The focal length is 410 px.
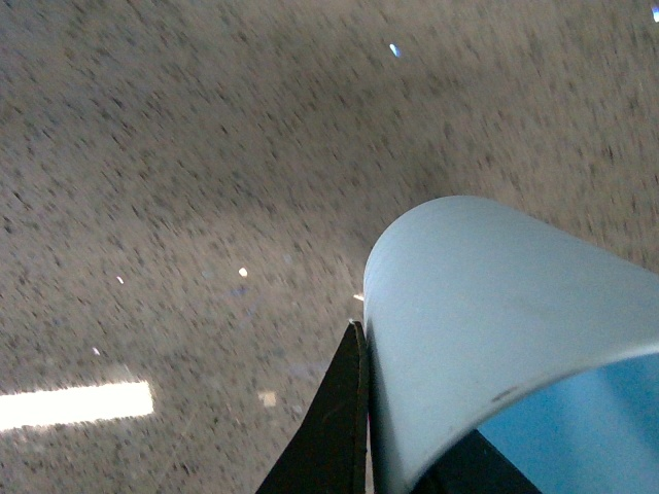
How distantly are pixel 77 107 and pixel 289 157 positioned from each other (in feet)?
0.28

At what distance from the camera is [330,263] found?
0.18m

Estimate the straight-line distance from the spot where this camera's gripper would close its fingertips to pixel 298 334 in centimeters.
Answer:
8.4

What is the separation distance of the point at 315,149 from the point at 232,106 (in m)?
0.04

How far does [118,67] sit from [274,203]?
8.0cm

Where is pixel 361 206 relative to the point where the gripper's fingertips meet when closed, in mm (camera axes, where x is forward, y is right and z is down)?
(71, 5, -41)

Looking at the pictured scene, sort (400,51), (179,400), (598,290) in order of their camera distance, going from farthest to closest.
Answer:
(179,400) > (400,51) > (598,290)

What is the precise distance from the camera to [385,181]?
0.563ft

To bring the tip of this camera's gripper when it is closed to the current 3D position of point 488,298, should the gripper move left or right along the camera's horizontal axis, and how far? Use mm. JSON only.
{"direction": "right", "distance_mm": 19}

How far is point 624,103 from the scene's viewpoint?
0.557 ft

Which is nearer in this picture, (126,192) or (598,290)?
(598,290)

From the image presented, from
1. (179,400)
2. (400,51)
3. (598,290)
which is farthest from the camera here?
(179,400)

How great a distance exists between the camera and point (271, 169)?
0.17 meters

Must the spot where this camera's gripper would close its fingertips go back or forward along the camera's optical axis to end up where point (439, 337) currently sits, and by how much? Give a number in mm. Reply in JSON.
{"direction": "back", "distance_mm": 29}

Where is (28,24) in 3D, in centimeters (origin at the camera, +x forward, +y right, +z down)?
(15.5, -11.4, -8.7)

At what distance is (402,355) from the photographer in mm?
77

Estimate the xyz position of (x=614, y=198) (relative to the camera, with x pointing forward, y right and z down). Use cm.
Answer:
(17.7, 12.4, -2.4)

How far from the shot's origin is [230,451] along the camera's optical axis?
0.19 meters

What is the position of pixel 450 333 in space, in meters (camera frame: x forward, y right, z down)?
(0.071, 0.021, 0.014)

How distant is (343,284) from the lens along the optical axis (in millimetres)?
179

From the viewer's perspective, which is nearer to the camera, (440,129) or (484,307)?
(484,307)

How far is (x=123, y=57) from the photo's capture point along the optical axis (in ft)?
0.52

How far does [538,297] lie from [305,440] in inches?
1.74

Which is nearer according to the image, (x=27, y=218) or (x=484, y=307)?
(x=484, y=307)

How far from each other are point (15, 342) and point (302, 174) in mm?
143

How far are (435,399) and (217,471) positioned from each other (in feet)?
0.54

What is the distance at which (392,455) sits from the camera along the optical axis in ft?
0.22
